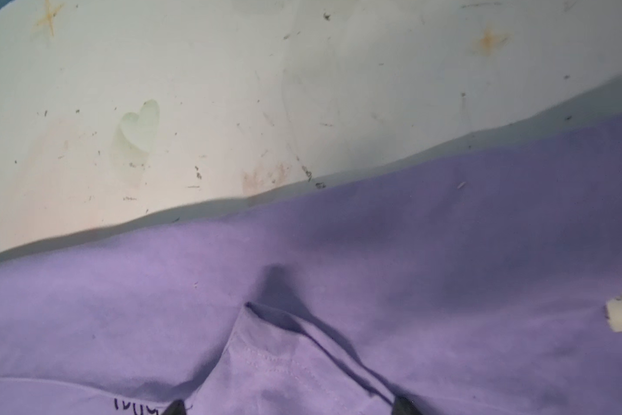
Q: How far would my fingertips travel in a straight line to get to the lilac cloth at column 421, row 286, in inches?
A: 3.5
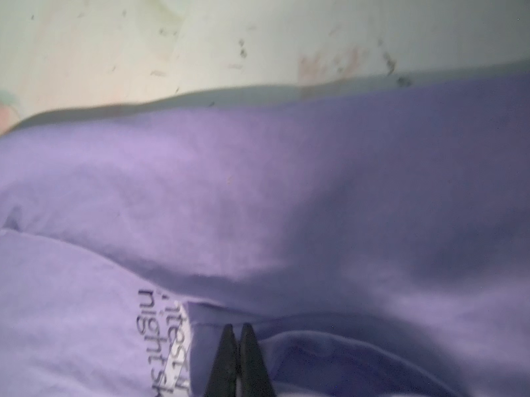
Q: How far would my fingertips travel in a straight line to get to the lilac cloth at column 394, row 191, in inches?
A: 3.7
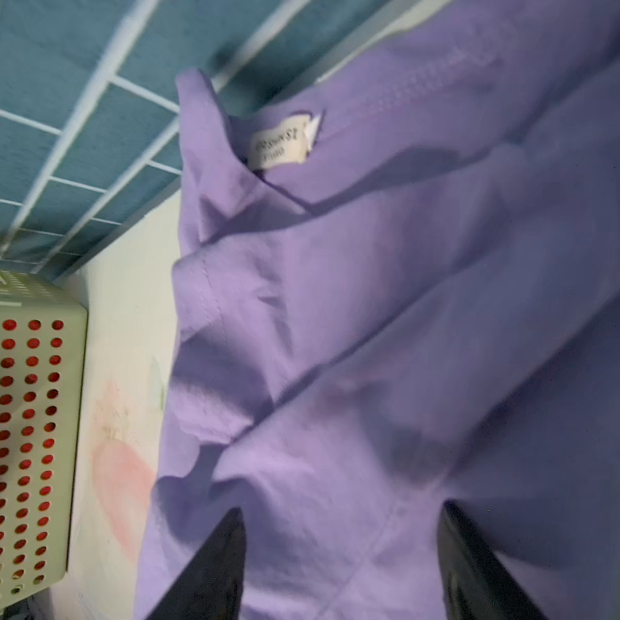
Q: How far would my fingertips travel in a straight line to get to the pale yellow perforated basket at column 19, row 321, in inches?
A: 12.5
